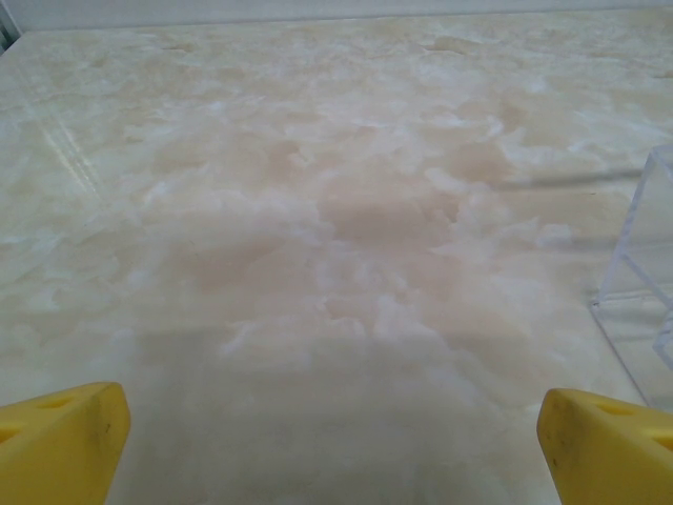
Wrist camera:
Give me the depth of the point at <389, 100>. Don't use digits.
twenty-eight centimetres

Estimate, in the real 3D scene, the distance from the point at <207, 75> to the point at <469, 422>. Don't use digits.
twenty-nine centimetres

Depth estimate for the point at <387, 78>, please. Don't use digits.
thirty centimetres

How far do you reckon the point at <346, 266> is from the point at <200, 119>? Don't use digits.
sixteen centimetres

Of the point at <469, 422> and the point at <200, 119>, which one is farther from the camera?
the point at <200, 119>

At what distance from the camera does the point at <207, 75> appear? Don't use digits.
thirty-one centimetres

